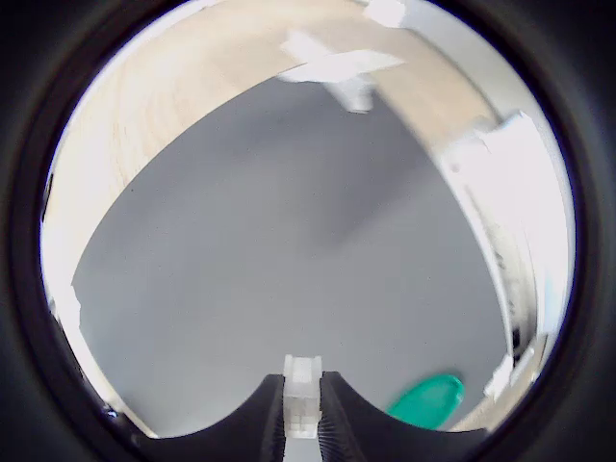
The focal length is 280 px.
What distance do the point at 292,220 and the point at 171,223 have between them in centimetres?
8.1

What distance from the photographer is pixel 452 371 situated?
0.524ft

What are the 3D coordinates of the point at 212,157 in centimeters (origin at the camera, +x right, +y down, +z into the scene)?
(-6.4, -5.3, 16.0)

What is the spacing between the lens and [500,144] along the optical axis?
17.6 centimetres

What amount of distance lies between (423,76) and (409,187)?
120 millimetres

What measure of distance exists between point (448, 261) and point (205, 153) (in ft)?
0.587

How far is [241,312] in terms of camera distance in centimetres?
15.7

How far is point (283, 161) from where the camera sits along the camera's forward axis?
0.531 ft

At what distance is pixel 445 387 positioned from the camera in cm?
15.6

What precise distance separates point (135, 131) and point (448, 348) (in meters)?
0.313

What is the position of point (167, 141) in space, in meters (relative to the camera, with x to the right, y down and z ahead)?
(-0.106, -0.073, 0.160)

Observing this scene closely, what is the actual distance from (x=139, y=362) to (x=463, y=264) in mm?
270

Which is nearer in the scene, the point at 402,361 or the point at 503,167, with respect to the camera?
the point at 402,361

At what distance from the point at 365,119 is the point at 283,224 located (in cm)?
9.0

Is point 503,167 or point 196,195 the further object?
point 503,167

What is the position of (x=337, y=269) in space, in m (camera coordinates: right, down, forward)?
(0.015, 0.018, 0.160)

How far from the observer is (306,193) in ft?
0.530

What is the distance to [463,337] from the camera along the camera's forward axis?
0.531ft

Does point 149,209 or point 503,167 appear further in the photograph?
point 503,167

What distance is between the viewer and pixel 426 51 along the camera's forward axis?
0.177 meters

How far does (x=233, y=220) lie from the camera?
15.9cm
